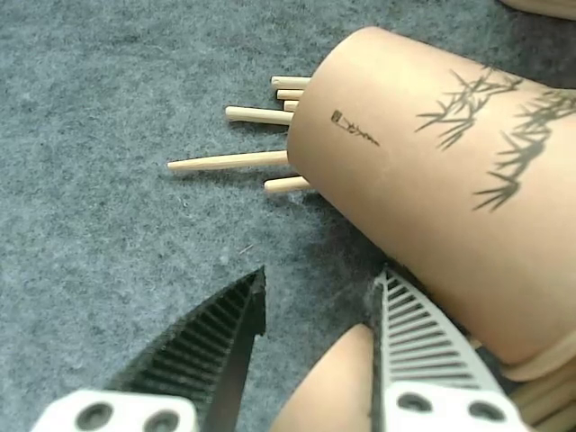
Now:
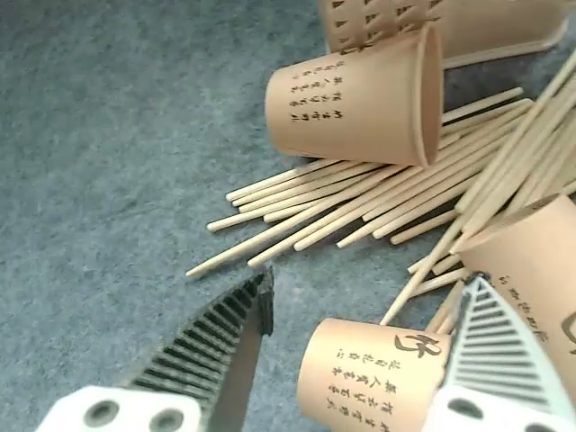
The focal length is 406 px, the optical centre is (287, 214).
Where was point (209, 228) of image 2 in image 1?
[226, 113]
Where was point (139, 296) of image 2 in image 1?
[84, 165]
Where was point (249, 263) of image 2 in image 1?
[267, 185]
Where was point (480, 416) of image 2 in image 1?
on the gripper
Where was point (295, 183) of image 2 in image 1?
hidden
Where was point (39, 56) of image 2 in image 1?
out of view
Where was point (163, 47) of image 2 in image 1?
out of view
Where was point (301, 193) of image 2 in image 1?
hidden
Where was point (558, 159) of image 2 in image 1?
out of view
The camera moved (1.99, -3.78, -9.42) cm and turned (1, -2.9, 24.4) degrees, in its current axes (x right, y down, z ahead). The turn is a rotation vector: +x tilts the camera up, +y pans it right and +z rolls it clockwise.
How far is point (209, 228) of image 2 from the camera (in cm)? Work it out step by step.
Match in image 1: (226, 113)
Lens distortion: small
With the camera's turn undone = (226, 113) rotated by (-1, 2.9, -24.4) degrees = (212, 151)
Shift in y = 151 − 228 = -77 px
Pixels from centre = 151 − 214 = -63 px
Depth = (focal length × move down − pixels from centre × move ahead) / shift = (406 × (-3.78) − (-63) × (-9.42)) / (-77) = (-1534.68 − 593.46) / (-77) = -2128.14 / (-77) = 27.6 cm
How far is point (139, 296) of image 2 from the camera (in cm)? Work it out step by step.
Match in image 1: (84, 165)
Lens distortion: small
With the camera's turn undone = (84, 165) rotated by (-1, 2.9, -24.4) degrees = (108, 255)
Shift in y = 255 − 296 = -41 px
Pixels from centre = 255 − 214 = 41 px
Depth = (focal length × move down − pixels from centre × move ahead) / shift = (406 × (-3.78) − 41 × (-9.42)) / (-41) = (-1534.68 − (-386.22)) / (-41) = -1148.46 / (-41) = 28.0 cm
